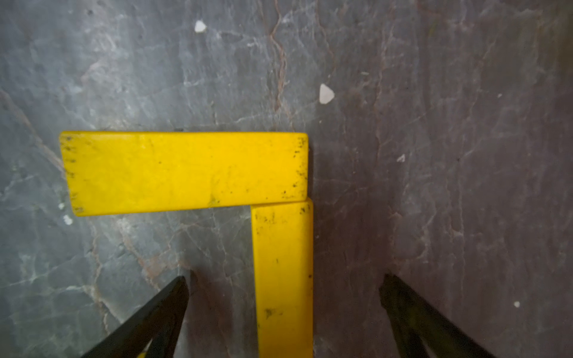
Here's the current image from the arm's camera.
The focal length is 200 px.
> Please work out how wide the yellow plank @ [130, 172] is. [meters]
0.029 meters
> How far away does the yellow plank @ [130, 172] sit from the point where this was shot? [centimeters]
7.7 centimeters
